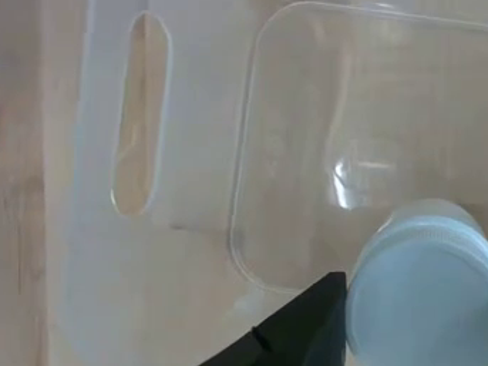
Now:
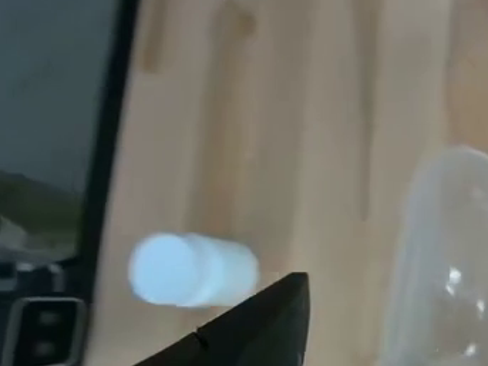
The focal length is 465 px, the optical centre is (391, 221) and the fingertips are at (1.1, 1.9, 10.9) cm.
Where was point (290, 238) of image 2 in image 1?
[38, 72]
